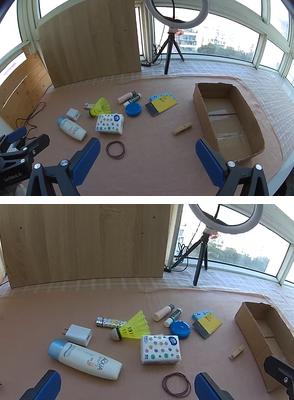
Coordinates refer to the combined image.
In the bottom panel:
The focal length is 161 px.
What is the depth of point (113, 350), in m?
0.330
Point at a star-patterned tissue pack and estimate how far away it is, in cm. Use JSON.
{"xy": [159, 349], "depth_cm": 30.1}
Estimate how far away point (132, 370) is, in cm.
29.8
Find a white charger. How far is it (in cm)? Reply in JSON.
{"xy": [77, 334], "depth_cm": 32.6}
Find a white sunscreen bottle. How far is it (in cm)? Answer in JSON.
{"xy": [85, 359], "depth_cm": 28.2}
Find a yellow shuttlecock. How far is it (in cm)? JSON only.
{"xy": [132, 329], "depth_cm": 33.0}
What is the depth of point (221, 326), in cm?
39.5
